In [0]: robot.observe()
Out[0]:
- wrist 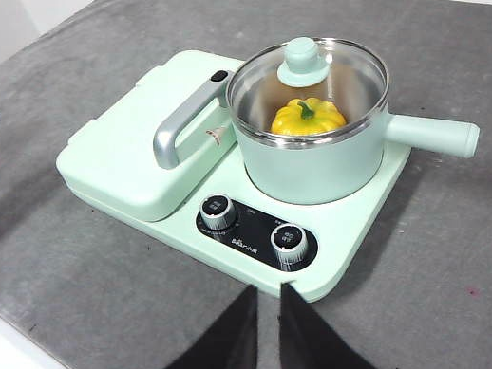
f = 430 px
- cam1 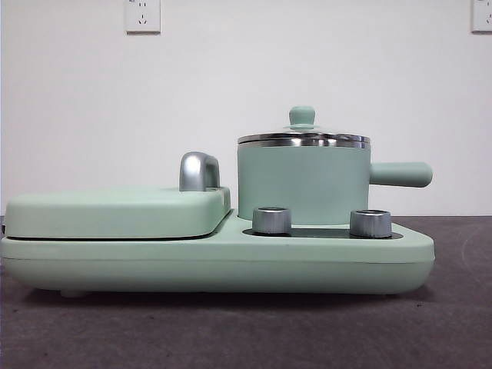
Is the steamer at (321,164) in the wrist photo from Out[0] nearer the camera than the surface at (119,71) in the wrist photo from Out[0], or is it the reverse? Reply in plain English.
The steamer at (321,164) in the wrist photo from Out[0], I think.
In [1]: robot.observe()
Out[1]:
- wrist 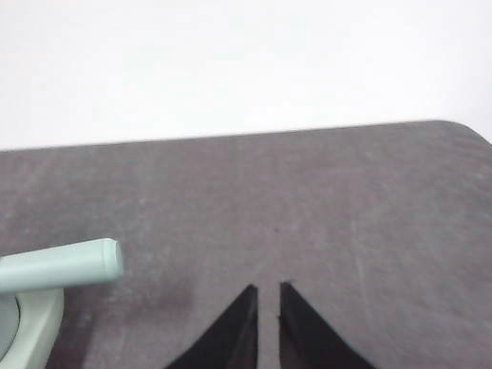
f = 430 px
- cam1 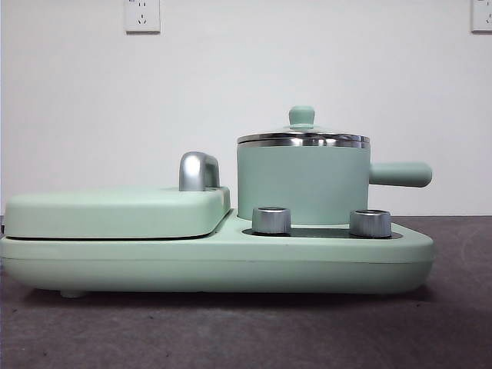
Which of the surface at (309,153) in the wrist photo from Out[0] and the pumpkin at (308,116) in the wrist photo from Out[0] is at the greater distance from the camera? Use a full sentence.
My answer is the pumpkin at (308,116) in the wrist photo from Out[0].
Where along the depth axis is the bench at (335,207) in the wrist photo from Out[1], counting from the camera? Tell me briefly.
About 556 millimeters.
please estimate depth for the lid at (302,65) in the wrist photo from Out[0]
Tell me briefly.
Looks like 391 millimeters.
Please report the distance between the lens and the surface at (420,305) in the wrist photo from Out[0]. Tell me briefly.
398 millimeters from the camera.
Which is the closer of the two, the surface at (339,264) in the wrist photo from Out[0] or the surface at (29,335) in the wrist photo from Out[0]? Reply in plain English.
Looks like the surface at (339,264) in the wrist photo from Out[0].
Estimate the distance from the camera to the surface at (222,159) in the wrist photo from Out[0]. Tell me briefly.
Its depth is about 503 millimeters.
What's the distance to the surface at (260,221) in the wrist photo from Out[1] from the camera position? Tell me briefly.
Roughly 537 millimeters from the viewpoint.
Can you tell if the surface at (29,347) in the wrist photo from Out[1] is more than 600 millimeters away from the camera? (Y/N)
N
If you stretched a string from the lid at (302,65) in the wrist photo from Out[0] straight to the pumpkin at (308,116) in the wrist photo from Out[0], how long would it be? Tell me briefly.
About 65 millimeters apart.
